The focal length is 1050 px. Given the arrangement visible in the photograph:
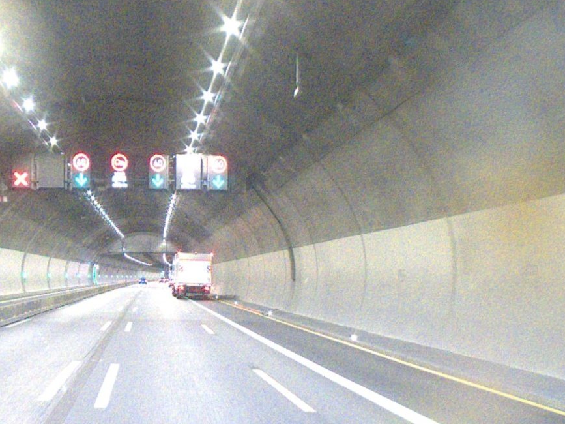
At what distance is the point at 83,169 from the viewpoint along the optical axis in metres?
46.3

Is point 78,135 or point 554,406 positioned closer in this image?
point 554,406

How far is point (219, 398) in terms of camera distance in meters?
13.8

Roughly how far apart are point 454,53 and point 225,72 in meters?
13.9

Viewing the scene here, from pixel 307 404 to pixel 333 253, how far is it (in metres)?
27.3

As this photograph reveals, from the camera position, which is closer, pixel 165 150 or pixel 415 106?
pixel 415 106

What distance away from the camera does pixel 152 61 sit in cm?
3358

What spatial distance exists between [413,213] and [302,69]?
463 centimetres

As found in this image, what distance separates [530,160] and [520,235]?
195cm

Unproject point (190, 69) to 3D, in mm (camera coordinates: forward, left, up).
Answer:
(33401, 2905, 4274)

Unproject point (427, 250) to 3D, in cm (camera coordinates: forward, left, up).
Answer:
(2758, -372, -95)

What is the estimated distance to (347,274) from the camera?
38477 mm

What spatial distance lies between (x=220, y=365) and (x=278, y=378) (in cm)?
236

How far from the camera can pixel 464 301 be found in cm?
2436

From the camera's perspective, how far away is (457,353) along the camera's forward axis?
23652mm

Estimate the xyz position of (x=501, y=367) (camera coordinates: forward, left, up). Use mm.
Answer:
(20058, -4076, -2774)

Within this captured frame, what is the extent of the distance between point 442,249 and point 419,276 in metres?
2.30

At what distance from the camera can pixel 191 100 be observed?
38999 mm

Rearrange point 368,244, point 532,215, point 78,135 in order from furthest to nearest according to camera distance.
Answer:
point 78,135 → point 368,244 → point 532,215

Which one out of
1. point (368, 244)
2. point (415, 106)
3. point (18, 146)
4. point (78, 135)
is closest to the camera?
point (415, 106)

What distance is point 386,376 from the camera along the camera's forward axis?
1860cm

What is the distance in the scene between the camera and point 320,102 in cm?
2909

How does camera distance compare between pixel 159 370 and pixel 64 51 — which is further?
pixel 64 51
